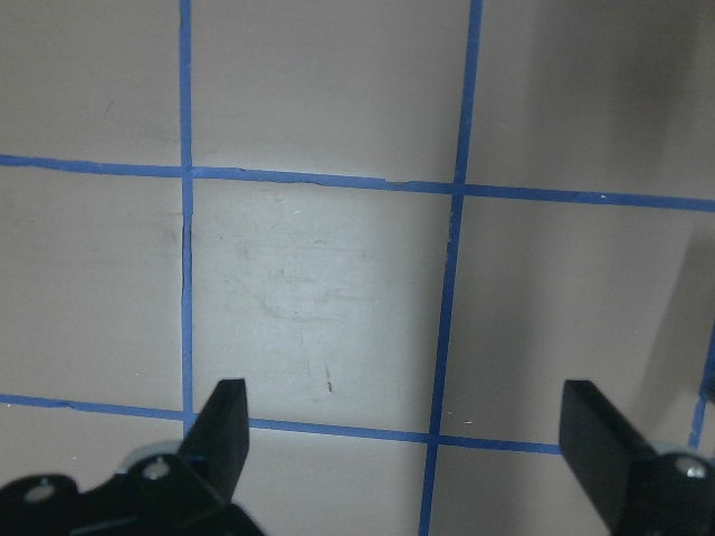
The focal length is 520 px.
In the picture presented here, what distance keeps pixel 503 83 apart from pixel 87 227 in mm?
389

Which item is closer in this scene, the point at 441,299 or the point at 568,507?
the point at 441,299

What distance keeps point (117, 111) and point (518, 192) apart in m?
0.355

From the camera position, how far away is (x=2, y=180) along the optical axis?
473 mm

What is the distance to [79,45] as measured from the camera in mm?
446

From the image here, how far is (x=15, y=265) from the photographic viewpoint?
48.9 centimetres

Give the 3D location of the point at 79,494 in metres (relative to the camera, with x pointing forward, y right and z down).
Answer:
(0.098, -0.054, 0.043)

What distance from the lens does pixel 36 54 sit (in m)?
0.449

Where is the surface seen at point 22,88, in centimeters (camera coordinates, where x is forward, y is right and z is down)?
(45.6, -30.1, -15.6)

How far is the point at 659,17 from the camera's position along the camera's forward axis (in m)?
0.415

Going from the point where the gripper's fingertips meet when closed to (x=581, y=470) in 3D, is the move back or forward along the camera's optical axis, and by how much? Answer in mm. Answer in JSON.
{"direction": "back", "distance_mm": 29}

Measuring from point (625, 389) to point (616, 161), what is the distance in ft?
0.678

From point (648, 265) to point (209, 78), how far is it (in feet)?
1.351

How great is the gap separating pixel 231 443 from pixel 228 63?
39.0cm

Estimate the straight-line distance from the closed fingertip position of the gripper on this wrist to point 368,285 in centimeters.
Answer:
31.5

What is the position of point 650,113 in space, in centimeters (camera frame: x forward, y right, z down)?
(42.9, 23.4, -12.6)

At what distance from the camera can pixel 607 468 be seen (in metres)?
0.116

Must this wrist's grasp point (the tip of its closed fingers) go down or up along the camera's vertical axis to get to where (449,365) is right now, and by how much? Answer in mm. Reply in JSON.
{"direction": "down", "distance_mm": 53}

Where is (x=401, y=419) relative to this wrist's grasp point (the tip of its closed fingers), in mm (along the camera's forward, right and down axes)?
(338, 22, 107)

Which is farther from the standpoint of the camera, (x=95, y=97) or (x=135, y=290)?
(x=135, y=290)

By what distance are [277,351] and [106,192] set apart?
8.30 inches

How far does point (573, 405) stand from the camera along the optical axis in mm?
135

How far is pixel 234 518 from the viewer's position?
0.259 ft

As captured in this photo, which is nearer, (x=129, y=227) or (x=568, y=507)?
(x=129, y=227)

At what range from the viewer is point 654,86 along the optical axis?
16.75 inches
